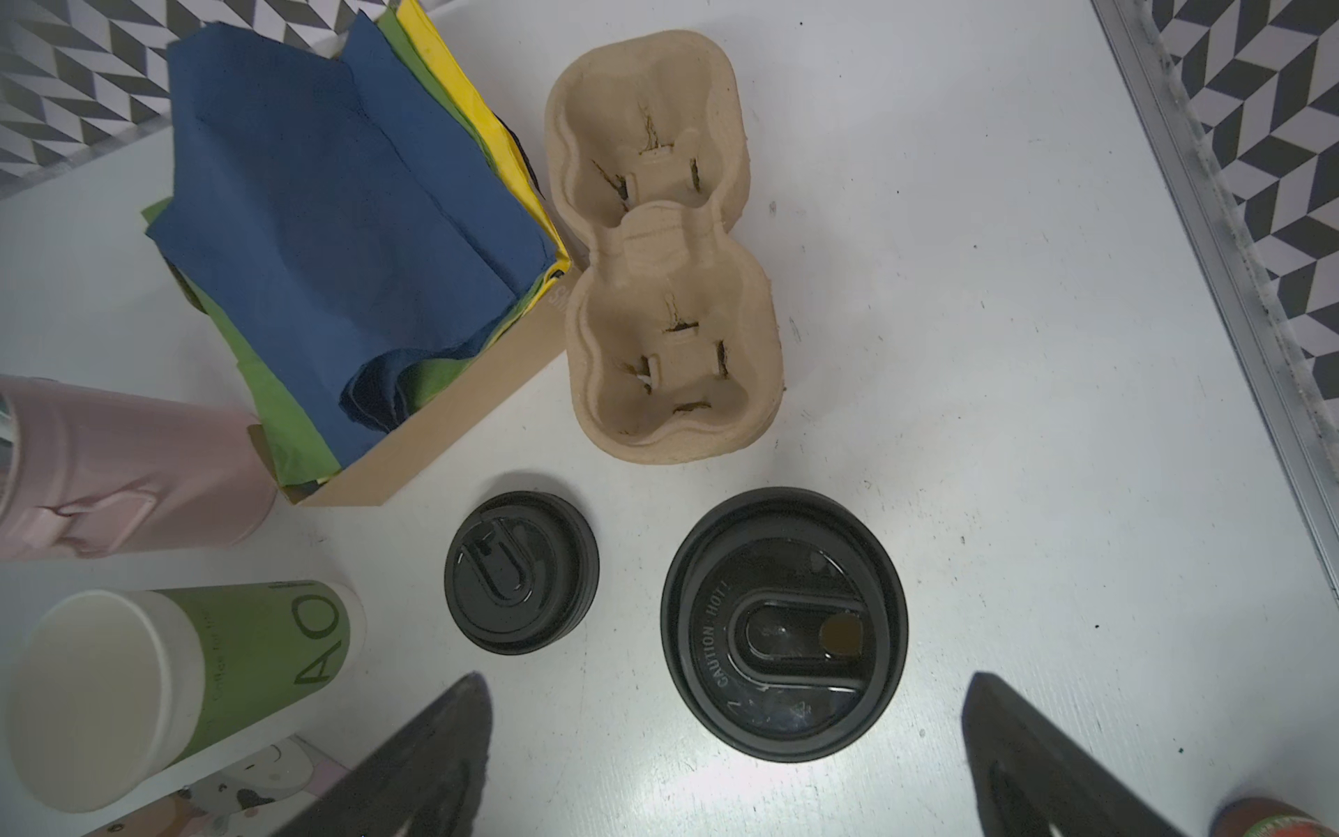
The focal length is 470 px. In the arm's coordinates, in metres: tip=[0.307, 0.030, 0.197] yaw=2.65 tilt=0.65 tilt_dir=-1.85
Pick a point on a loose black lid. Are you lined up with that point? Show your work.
Loose black lid: pixel (523, 572)
Spot straight below the gripper: (736, 625)
Error right in the image: about -0.126 m
Error up in the image: about 0.004 m
Image right, in the arm's axes = (cos(yaw), sin(yaw)) = (cos(2.65), sin(2.65)) = (-0.882, 0.472)
Image up, in the arm's axes = (-sin(yaw), cos(yaw)) = (-0.472, -0.882)
Move = error right * image right + error up * image up = -0.126 * (-0.882, 0.472) + 0.004 * (-0.472, -0.882) = (0.109, -0.063) m
New position = tip + move = (0.307, 0.030) + (0.109, -0.063) = (0.416, -0.033) m
Length of the move = sqrt(0.109^2 + (-0.063)^2) = 0.126 m
Lined up (within 0.02 m)? 0.126 >= 0.02, so no
